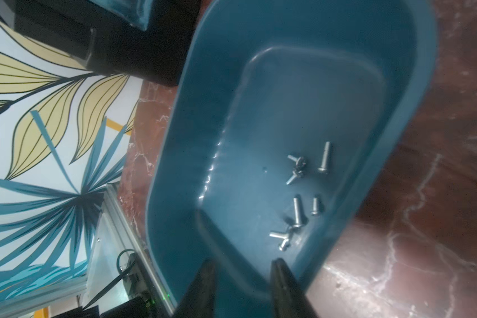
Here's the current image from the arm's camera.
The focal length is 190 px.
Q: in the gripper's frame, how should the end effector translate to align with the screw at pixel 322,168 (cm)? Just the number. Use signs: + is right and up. [6.1, 1.6]
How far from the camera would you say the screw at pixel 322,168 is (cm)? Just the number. 14.7
